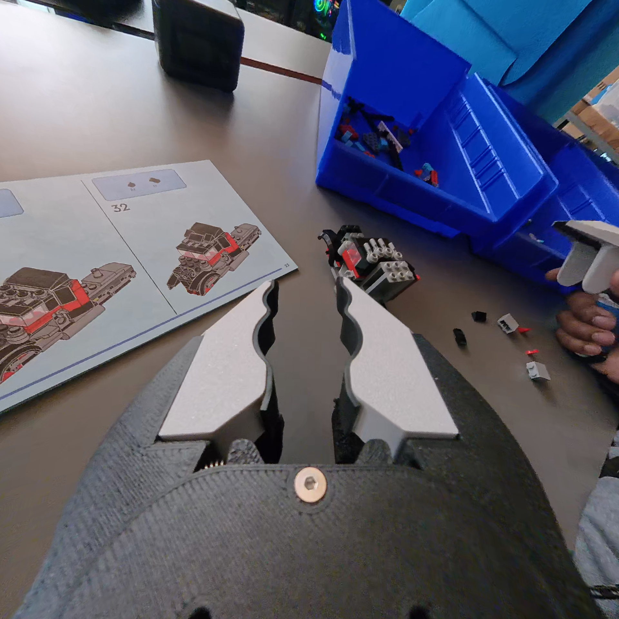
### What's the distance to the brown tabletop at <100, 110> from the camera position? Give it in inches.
Close to 8.1 in.

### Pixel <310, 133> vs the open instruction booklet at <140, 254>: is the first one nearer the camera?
No

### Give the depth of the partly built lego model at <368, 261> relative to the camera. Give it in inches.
Its depth is about 6.9 in.

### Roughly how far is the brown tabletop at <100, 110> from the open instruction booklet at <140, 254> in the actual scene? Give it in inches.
About 5.6 in apart.

